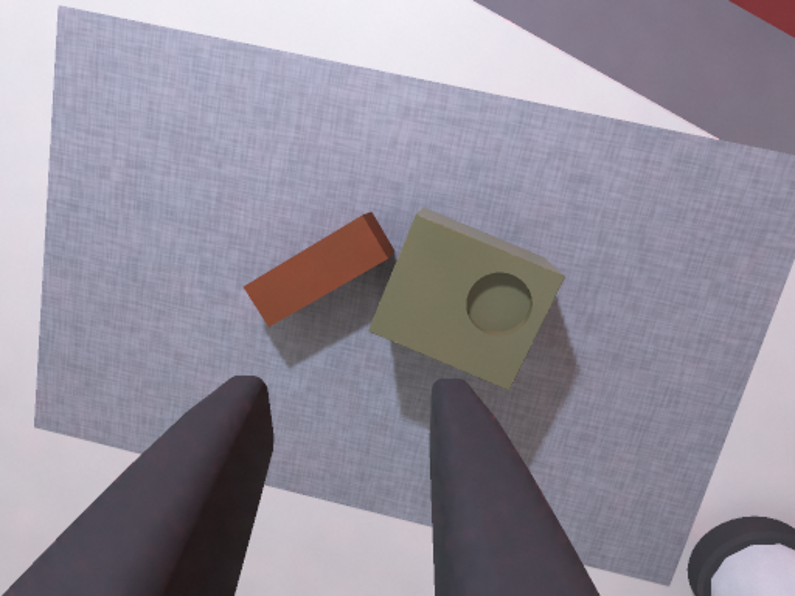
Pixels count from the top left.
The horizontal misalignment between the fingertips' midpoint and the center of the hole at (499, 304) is 5.2 centimetres.
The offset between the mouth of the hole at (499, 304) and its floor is 0.9 centimetres.
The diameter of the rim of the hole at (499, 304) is 3.7 centimetres.
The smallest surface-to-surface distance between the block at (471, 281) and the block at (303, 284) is 0.7 centimetres.
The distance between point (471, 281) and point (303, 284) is 11.4 centimetres.
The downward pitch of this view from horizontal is 76 degrees.
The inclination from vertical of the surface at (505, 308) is 90 degrees.
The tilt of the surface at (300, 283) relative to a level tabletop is 0 degrees.
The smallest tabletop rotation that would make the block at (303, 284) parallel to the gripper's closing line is 31 degrees.
